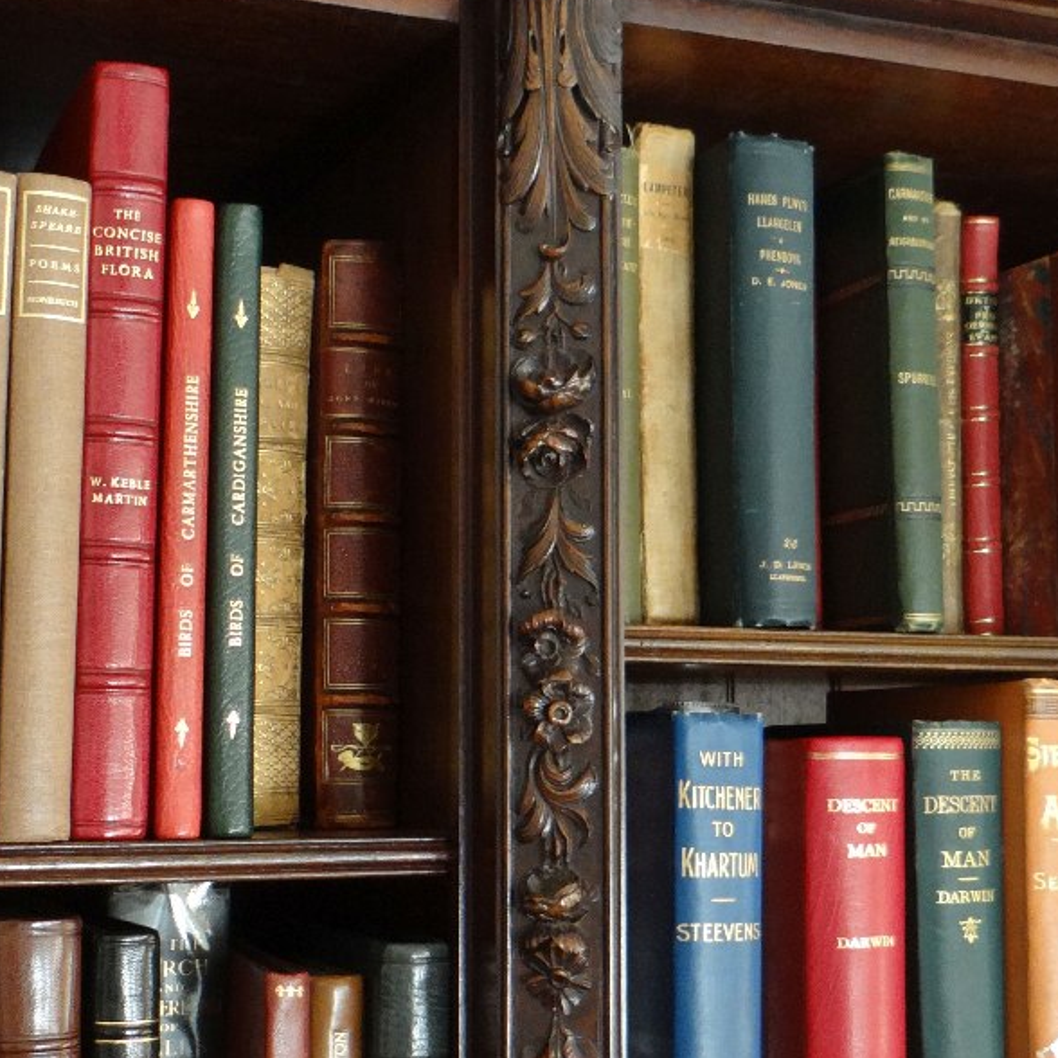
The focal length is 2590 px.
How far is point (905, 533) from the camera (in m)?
0.966
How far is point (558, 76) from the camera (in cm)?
87.8
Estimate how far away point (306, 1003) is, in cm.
88.2
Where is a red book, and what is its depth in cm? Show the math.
Position in the image: (116, 439)
Endpoints: (116, 833), (121, 65)
Apparent span = √((121 - 116)² + (833 - 65)²) = 768 px
Real span ≈ 25.9 cm
Depth = focal length × real span / apparent span = 2590 × 25.9 / 768 = 87.3 cm
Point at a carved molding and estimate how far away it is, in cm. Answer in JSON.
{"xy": [560, 477], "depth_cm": 87.3}
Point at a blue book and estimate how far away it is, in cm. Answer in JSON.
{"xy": [691, 988], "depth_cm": 90.6}
